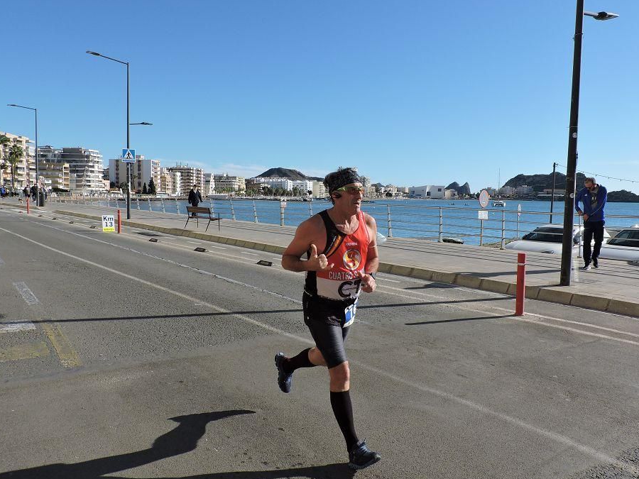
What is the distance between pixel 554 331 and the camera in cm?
663

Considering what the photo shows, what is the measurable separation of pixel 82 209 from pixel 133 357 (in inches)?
1533

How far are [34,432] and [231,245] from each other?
14.2 m

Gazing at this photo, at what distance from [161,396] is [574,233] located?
61.9ft

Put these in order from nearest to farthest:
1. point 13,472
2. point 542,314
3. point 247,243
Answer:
point 13,472, point 542,314, point 247,243

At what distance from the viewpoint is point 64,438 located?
3552 millimetres

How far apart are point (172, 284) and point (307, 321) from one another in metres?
6.66

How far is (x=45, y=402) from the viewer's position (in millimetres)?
4155

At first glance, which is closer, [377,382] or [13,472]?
[13,472]

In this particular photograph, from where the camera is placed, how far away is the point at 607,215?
1286 cm

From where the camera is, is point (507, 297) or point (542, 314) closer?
point (542, 314)

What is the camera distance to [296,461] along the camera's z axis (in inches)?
128

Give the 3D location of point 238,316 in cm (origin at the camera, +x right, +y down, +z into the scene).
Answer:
(-110, 105, 712)

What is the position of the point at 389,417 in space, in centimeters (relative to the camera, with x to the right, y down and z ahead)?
(52, 133, 388)

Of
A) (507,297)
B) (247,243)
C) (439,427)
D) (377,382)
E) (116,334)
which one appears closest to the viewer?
(439,427)

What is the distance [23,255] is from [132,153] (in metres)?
16.0

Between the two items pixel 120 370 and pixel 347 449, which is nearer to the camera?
pixel 347 449

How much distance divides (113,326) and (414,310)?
13.6ft

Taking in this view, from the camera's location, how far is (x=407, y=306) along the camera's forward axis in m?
7.99

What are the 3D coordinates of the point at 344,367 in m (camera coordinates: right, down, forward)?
(0.16, 0.80, 3.24)

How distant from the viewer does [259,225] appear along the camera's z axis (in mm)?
26086

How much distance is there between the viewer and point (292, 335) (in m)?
6.19

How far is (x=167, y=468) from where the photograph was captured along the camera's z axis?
317 centimetres
